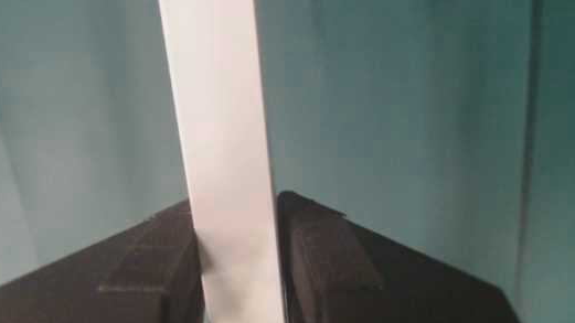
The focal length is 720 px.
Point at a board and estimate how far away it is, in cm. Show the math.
Location: (211, 58)
Edges: (183, 155), (267, 145)
Size in pixels = √((267 - 183)² + (155 - 145)²) = 85 px
Real size ≈ 1.5 cm
Depth = focal length × real size / size in pixels = 720 × 1.5 / 85 = 12.7 cm
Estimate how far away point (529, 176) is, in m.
0.474
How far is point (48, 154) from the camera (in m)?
0.473
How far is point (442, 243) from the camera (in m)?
0.496
